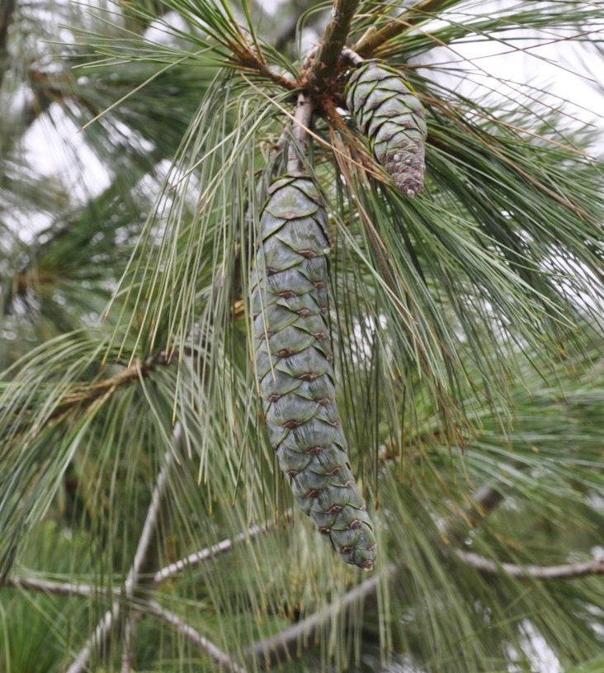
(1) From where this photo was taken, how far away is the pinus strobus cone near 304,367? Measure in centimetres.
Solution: 66.2 centimetres
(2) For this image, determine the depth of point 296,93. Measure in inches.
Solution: 29.7 inches
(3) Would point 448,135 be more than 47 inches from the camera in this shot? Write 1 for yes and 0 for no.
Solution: 0
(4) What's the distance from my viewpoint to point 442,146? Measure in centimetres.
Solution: 75.7 centimetres
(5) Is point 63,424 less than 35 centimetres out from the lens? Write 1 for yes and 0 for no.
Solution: 0
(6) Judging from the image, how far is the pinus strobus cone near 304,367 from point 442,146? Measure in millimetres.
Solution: 173 millimetres
